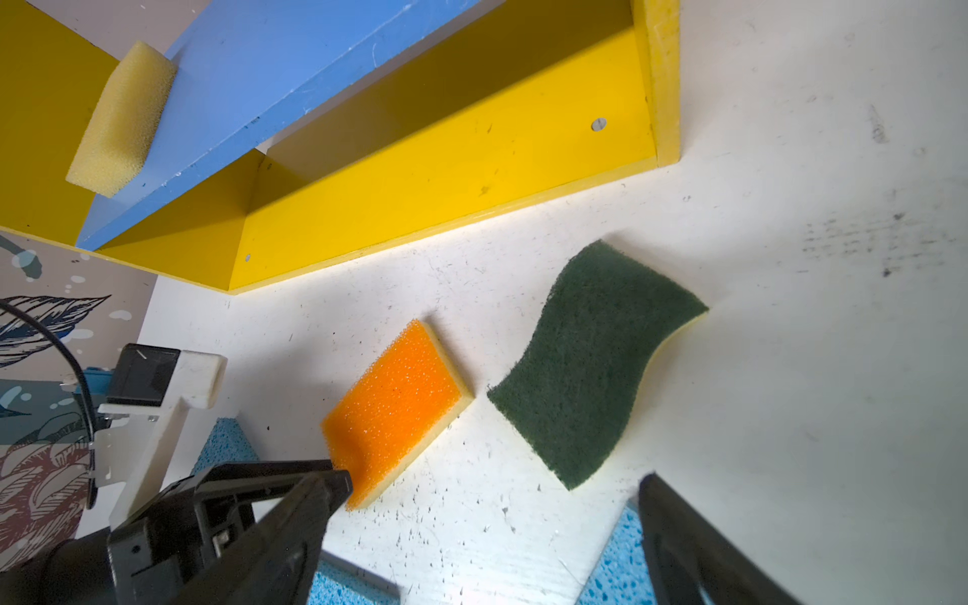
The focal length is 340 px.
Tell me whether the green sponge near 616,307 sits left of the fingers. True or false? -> false
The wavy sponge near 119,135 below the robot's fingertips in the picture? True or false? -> false
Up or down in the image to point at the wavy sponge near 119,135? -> up
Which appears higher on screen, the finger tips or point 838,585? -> the finger tips
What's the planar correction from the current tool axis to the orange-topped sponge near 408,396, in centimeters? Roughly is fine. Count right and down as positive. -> (-5, 7)
